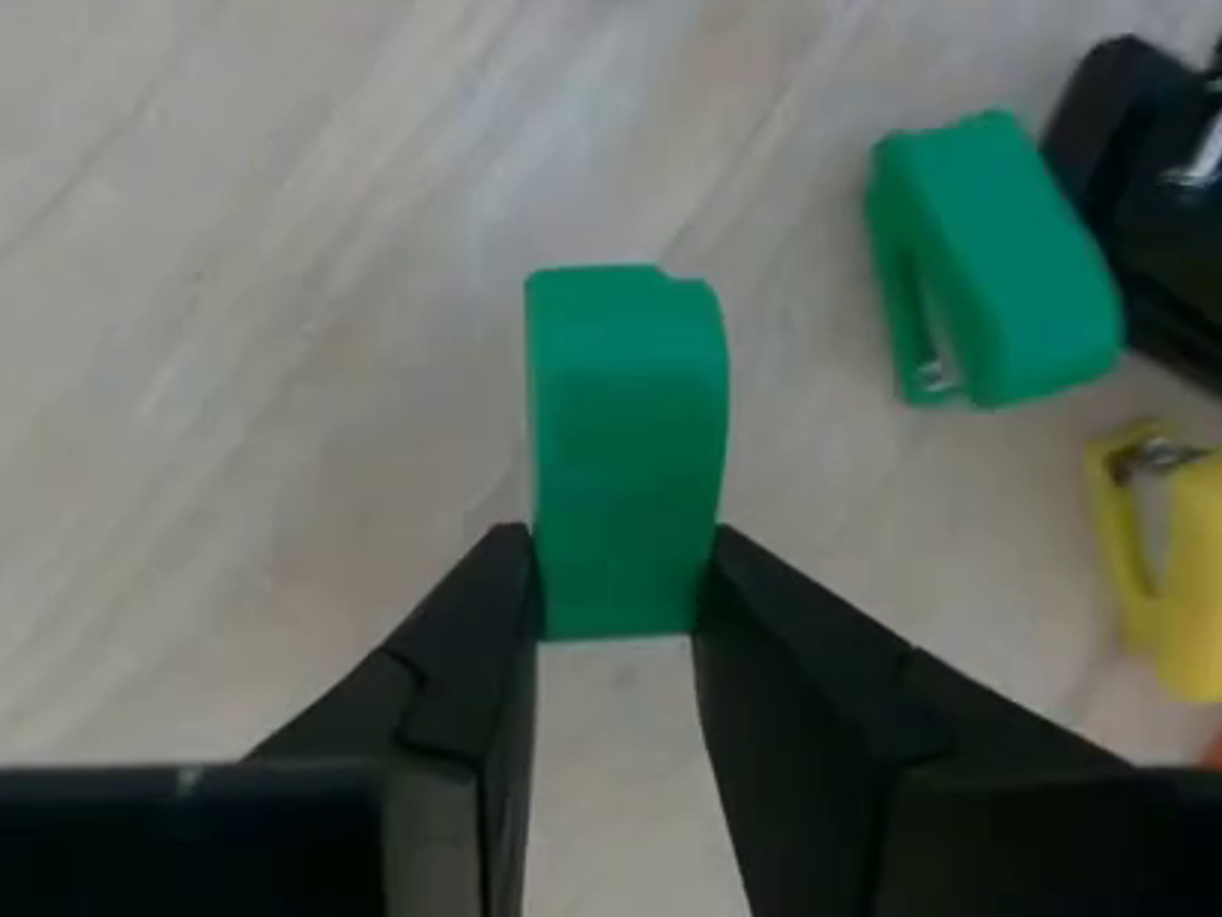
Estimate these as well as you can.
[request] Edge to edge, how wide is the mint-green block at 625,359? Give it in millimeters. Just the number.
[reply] 18
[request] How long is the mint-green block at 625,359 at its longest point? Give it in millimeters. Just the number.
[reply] 38
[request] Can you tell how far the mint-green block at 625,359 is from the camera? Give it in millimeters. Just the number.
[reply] 88
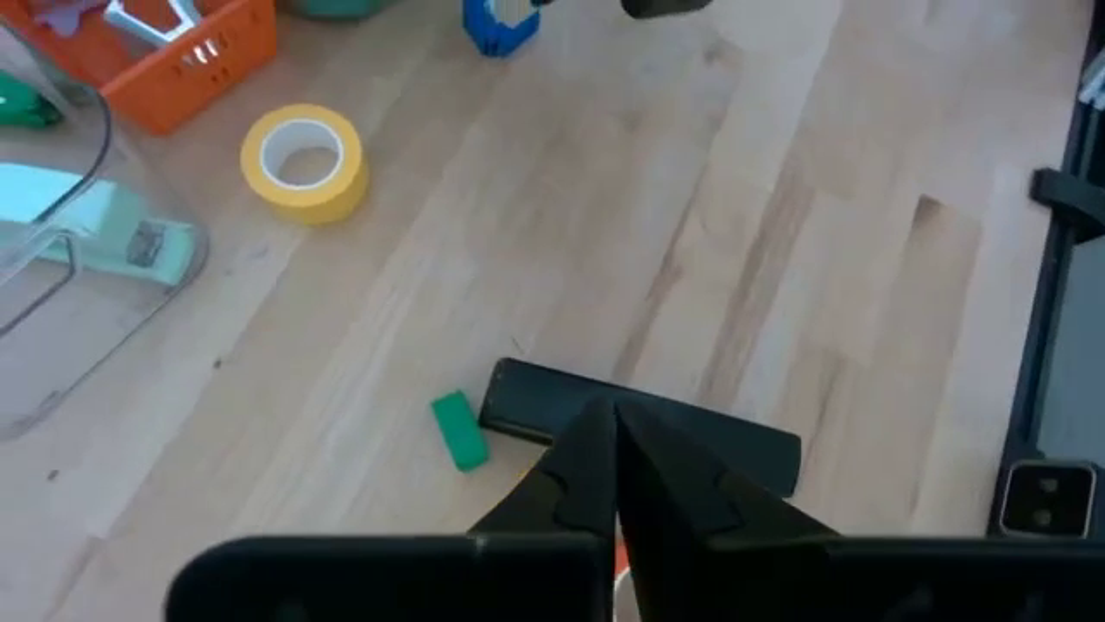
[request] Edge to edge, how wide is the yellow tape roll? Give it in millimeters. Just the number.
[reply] 60
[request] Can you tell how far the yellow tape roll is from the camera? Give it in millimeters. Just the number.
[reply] 305
